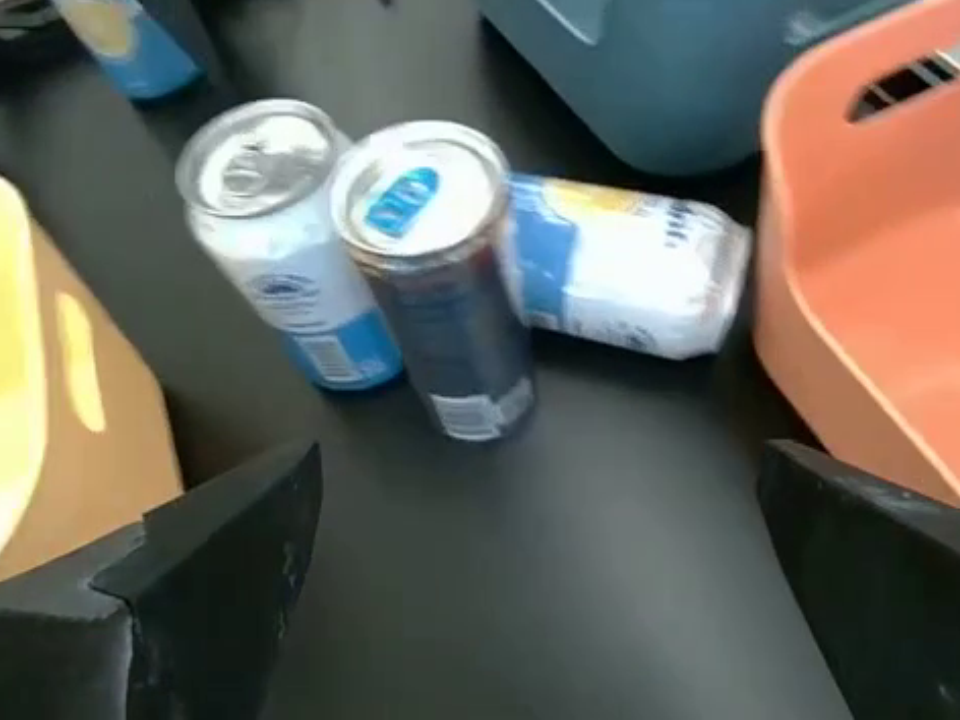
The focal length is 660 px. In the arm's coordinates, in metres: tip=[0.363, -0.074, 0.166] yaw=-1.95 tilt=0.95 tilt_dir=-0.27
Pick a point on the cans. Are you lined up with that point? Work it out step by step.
Cans: pixel (428, 255)
Going straight down, the gripper lands at: (574, 647)
Gap right in the picture: about -0.030 m
Gap up in the picture: about 0.080 m
Picture right, in the arm's axes = (cos(yaw), sin(yaw)) = (cos(-1.95), sin(-1.95)) = (-0.370, -0.929)
Picture up, in the arm's axes = (-sin(yaw), cos(yaw)) = (0.929, -0.370)
Move = gap right * picture right + gap up * picture up = -0.030 * (-0.370, -0.929) + 0.080 * (0.929, -0.370) = (0.085, -0.002) m
New position = tip + move = (0.363, -0.074) + (0.085, -0.002) = (0.448, -0.076) m
Length of the move = sqrt(0.085^2 + (-0.002)^2) = 0.085 m
Lined up (within 0.02 m)? 0.085 >= 0.02, so no
